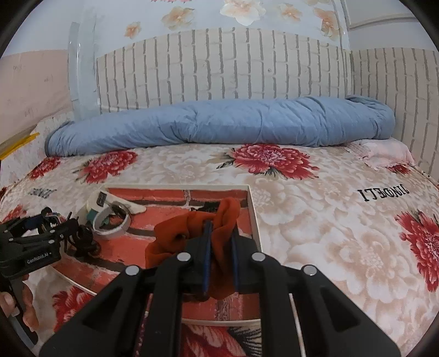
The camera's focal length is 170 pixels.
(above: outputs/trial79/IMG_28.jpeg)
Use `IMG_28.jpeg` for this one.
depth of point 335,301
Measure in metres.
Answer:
0.04 metres.
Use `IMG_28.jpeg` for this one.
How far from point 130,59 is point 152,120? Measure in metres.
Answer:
0.65 metres.
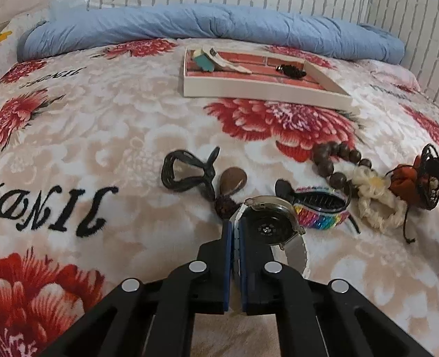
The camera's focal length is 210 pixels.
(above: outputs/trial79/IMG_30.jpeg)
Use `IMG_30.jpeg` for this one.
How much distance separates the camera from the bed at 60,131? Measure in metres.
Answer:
0.24 metres.
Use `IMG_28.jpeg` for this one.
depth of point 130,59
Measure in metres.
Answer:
0.78 metres.
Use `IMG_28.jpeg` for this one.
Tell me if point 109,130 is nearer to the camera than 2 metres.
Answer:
Yep.
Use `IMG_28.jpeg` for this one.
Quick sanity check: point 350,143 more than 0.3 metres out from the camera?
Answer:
Yep.
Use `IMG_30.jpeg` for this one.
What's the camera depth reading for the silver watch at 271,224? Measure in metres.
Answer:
0.13 metres.
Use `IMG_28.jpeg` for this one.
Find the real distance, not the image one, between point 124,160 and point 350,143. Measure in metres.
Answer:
0.92 metres.
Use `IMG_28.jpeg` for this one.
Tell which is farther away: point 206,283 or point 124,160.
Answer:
Point 124,160.
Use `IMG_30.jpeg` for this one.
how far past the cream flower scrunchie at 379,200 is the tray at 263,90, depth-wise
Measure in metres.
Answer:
0.15 metres.
